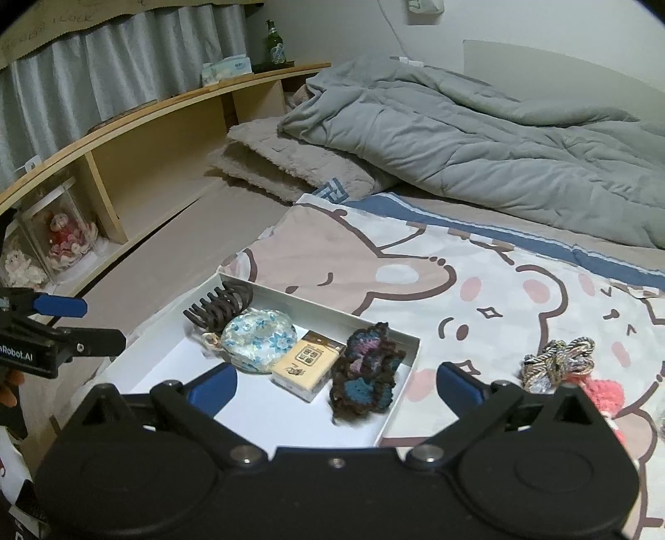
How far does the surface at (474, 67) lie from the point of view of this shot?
Approximately 83.0 centimetres.
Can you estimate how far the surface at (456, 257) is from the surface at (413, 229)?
Approximately 10.5 centimetres.
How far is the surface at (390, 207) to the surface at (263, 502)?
Approximately 58.9 centimetres.
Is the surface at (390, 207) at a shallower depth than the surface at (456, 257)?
No.
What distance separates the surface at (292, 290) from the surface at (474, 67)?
Approximately 104.0 centimetres.
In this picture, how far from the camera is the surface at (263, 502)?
Approximately 4.2 centimetres.
